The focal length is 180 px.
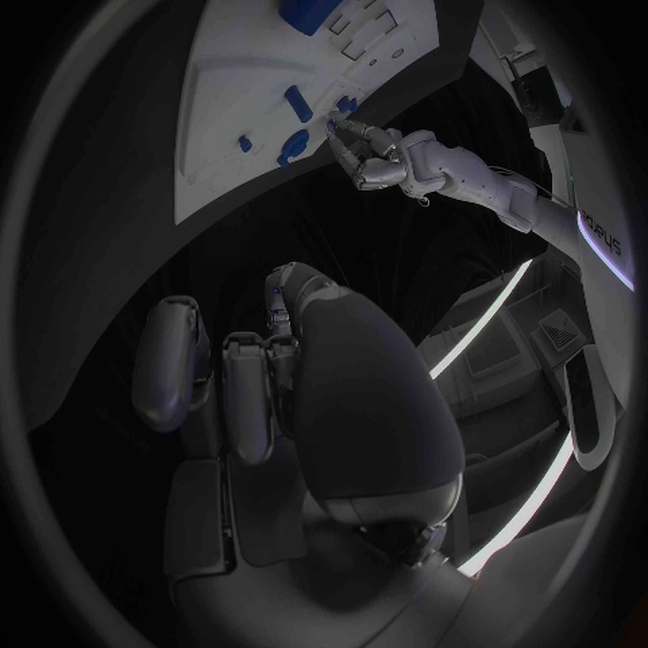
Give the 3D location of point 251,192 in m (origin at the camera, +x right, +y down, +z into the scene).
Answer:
(-0.176, -0.270, 0.402)

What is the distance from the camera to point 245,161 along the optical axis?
0.233 meters

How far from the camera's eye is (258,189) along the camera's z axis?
418 mm

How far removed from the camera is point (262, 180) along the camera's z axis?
39.2cm

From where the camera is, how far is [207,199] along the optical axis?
0.240 meters

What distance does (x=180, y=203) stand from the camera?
18.6cm

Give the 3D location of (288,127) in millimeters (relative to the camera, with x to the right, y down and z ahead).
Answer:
(-52, -257, 229)

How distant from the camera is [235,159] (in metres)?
0.211

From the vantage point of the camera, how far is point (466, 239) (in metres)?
0.944

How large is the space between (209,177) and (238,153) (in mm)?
49

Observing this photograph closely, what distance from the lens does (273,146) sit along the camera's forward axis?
25.5cm

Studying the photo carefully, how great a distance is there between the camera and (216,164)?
0.609 ft

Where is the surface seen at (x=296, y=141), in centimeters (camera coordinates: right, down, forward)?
(-4.4, -27.1, 27.1)
